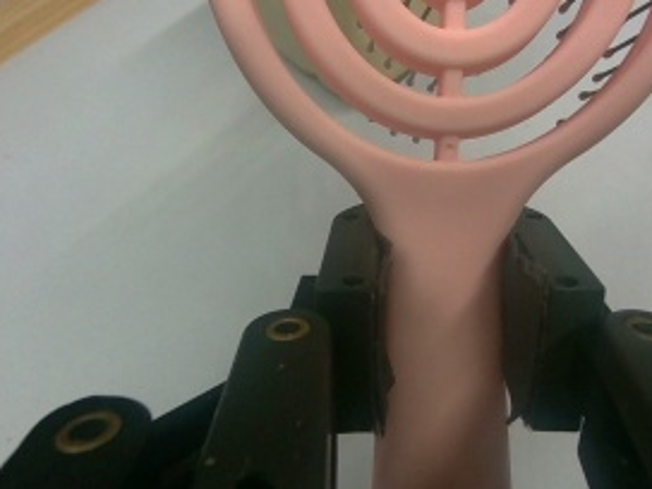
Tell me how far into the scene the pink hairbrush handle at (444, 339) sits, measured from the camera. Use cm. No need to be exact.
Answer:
roughly 8 cm
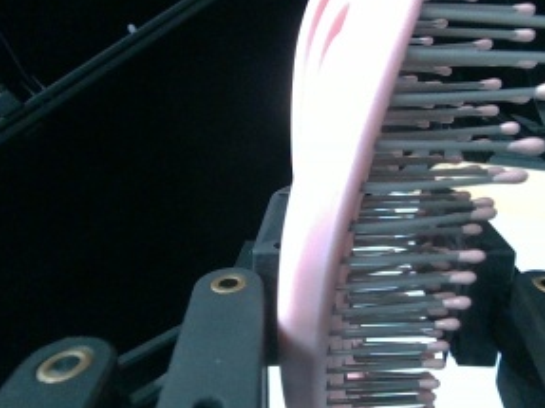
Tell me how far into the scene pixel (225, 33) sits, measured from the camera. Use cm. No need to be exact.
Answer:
roughly 104 cm
